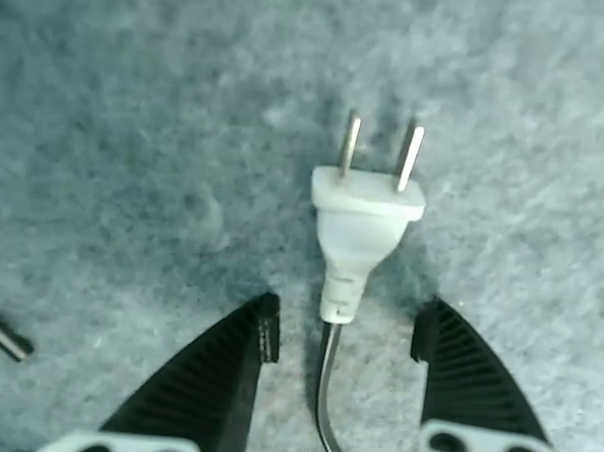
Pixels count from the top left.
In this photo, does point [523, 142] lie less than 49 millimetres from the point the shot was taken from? No
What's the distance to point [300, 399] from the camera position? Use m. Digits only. 0.134
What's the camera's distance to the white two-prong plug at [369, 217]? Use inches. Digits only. 3.8
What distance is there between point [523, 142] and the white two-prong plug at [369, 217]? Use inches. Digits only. 1.5
